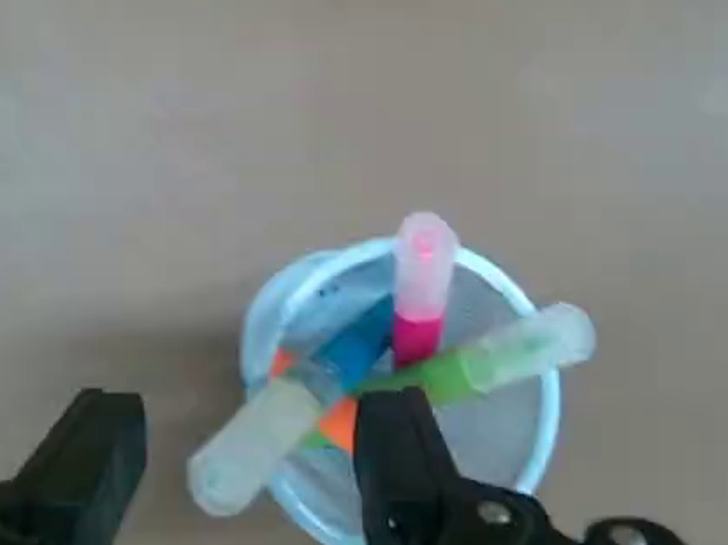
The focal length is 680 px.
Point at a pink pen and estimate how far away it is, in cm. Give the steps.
Position in the image: (422, 252)
Edge pixels: (395, 289), (448, 290)
Size in pixels = √((448 − 395)² + (290 − 289)²) = 53 px
True size ≈ 1.4 cm
Distance = focal length × true size / size in pixels = 680 × 1.4 / 53 = 18.0 cm
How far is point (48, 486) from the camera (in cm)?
10.5
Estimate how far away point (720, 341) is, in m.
0.311
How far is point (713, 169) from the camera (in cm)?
31.6
